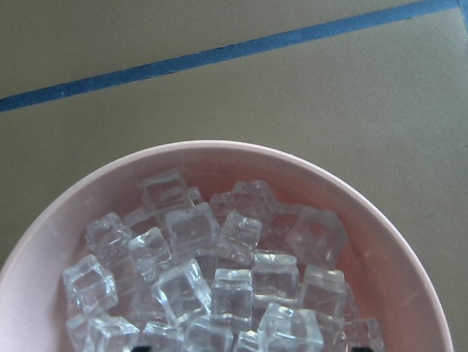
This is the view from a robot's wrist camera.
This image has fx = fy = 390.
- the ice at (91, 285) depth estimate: 20.6 cm
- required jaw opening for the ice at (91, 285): 2.7 cm
